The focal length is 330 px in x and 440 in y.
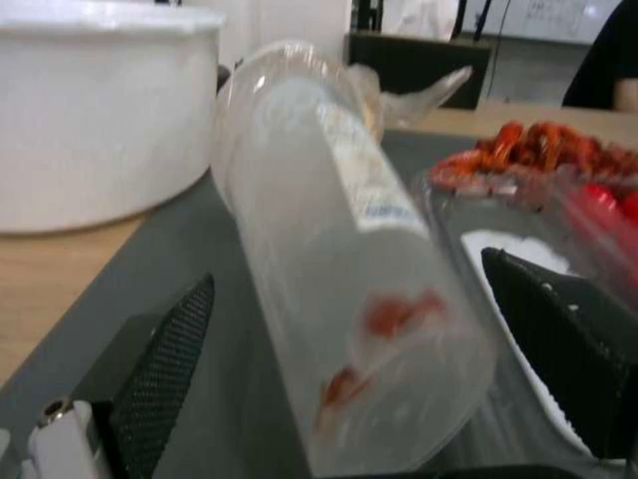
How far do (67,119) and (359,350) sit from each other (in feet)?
0.60

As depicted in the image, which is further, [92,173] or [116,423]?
[92,173]

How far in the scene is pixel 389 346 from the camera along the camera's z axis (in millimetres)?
73

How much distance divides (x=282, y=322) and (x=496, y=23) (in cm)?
261.7

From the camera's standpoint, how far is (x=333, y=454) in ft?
0.27

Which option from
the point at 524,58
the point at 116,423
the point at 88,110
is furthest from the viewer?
the point at 524,58

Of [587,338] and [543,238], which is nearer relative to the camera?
[587,338]

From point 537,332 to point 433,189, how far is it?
179 millimetres

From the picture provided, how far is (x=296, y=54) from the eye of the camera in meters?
0.16

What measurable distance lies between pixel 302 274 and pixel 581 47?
3.04 meters

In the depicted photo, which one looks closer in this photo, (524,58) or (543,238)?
(543,238)

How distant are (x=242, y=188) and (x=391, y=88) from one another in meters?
0.45

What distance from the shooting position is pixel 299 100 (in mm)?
134

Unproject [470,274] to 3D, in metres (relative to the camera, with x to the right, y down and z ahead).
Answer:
(0.088, 0.014, 0.186)

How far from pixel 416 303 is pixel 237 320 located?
10.3 cm

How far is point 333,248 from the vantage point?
87mm

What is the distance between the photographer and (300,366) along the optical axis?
3.31 inches

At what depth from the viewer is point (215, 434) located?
11.4cm

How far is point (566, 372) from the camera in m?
0.08

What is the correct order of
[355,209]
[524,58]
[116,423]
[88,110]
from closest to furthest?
[116,423] → [355,209] → [88,110] → [524,58]

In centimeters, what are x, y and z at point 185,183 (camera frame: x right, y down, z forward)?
(-10.0, -3.3, 24.2)

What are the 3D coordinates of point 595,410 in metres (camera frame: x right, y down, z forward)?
(0.062, 0.028, 0.072)

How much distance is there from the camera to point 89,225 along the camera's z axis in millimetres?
204
